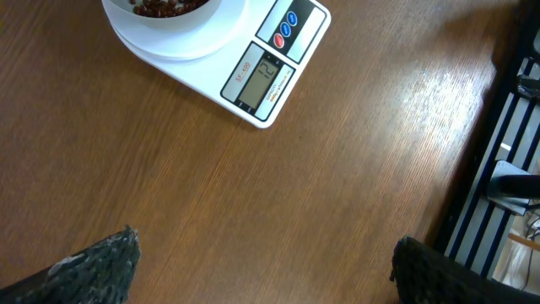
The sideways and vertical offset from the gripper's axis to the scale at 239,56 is 3.2 centimeters to the left and 3.7 centimeters up.
